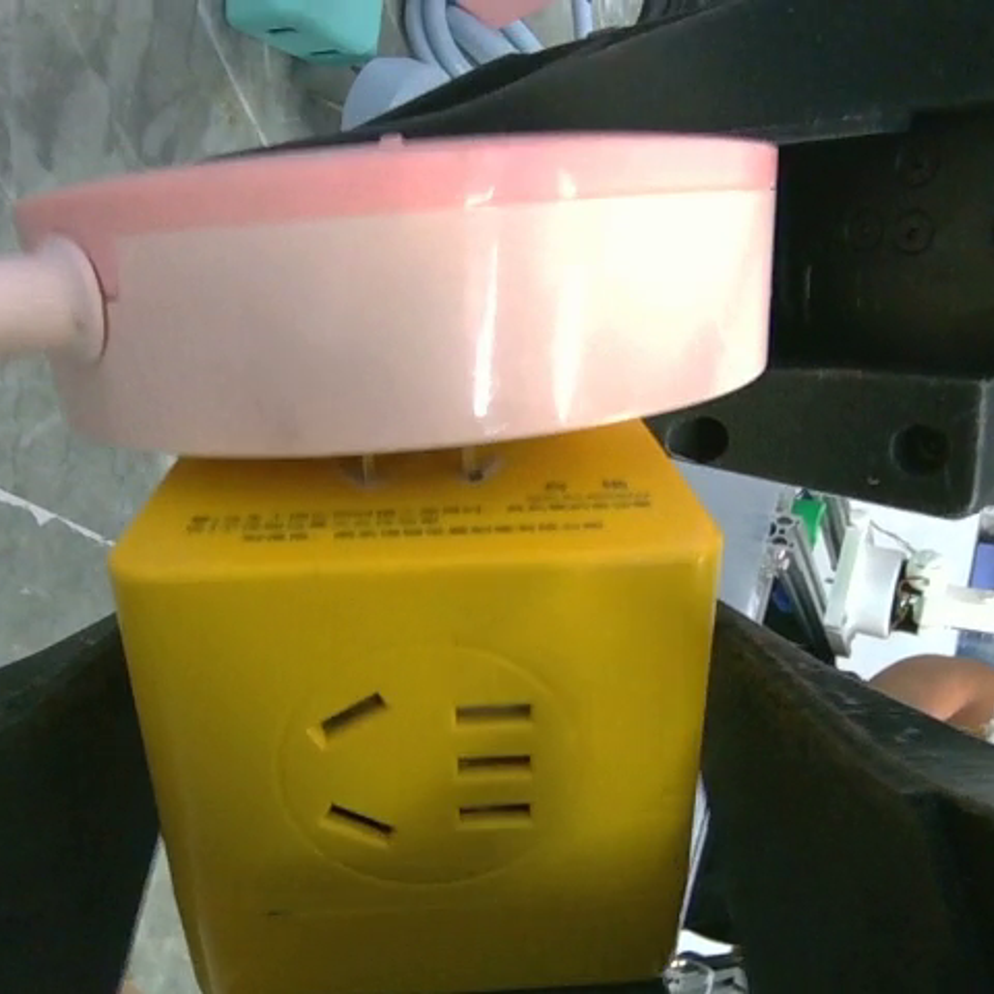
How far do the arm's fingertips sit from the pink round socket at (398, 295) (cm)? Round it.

8 centimetres

